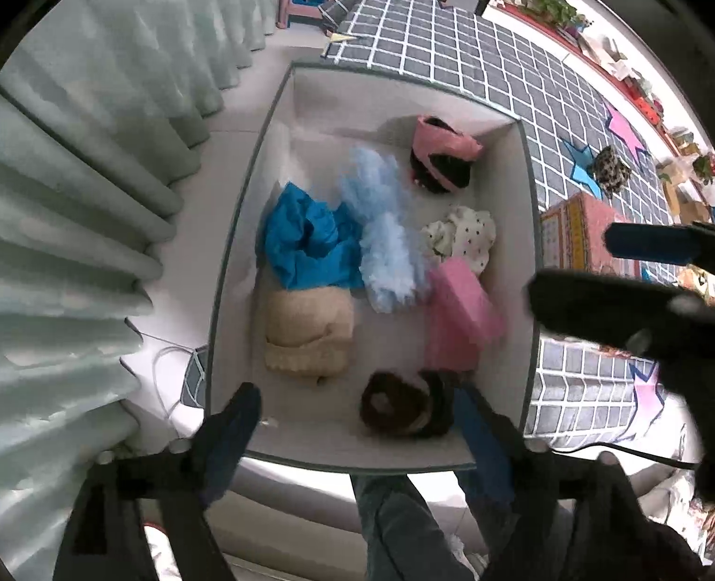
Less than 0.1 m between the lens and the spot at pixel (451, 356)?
no
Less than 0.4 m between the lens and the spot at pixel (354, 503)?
no
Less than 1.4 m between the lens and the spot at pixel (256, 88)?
yes
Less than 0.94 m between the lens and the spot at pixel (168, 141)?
yes
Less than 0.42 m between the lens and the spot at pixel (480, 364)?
yes
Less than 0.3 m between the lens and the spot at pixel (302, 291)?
yes
